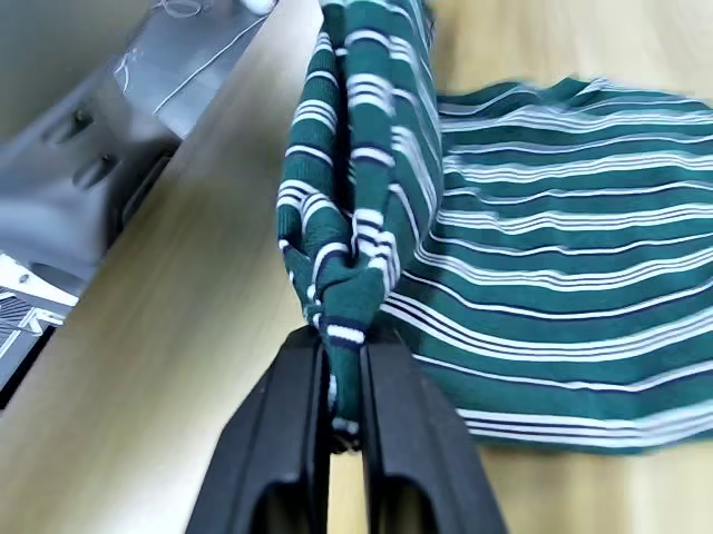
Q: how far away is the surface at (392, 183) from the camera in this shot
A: 4.1 inches from the camera.
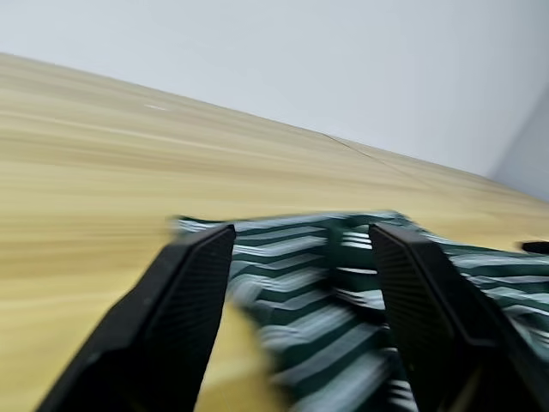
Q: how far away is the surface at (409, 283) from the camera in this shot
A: 2.7 inches from the camera.
